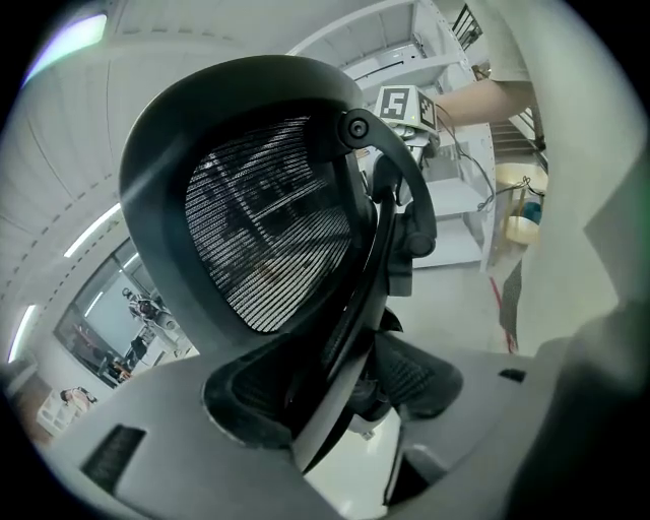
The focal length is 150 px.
3D dist the spot at column 378, row 181 to the spot at column 407, row 198	6.7 centimetres
camera depth of the spot at column 407, row 198	23.8 centimetres
the spot at column 378, row 181 camera distance	26.6 centimetres
